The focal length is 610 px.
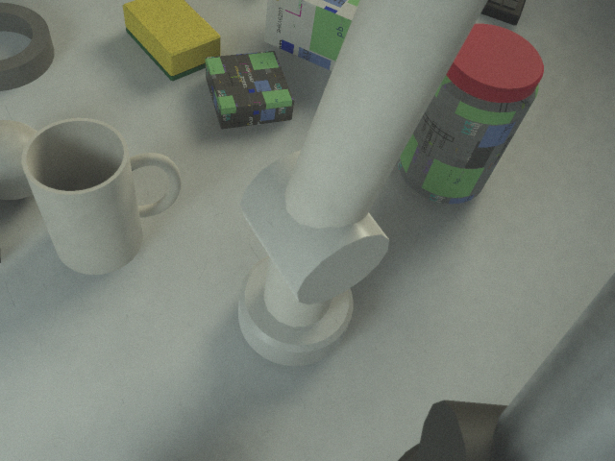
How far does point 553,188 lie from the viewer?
0.615 metres

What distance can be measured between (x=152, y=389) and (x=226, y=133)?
0.867 feet

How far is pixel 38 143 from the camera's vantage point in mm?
439

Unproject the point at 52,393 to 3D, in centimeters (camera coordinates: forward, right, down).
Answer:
(44.0, -18.5, 11.8)

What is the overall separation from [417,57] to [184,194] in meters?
0.332

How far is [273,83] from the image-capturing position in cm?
61.1

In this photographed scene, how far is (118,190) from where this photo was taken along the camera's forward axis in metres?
0.434

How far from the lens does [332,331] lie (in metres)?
0.456

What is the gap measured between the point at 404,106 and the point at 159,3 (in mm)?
453

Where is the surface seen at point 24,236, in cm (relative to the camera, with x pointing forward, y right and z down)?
(50.9, -23.7, 0.5)

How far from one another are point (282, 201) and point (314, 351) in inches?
5.44

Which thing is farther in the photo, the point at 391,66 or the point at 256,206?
the point at 256,206

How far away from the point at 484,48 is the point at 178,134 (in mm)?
293

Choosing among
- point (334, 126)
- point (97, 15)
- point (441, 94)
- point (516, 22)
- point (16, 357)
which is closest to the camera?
point (334, 126)

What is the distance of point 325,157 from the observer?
0.320 metres

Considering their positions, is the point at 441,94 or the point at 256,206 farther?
the point at 441,94

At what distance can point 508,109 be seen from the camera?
48.1 cm

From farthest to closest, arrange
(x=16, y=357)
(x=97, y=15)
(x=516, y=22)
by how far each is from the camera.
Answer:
(x=516, y=22) → (x=97, y=15) → (x=16, y=357)

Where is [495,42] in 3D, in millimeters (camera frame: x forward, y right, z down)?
(498, 154, -154)

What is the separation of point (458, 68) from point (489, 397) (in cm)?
25.9

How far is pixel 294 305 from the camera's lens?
42.8 cm

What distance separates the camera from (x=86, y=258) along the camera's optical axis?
0.477 metres

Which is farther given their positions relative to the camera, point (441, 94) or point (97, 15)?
point (97, 15)
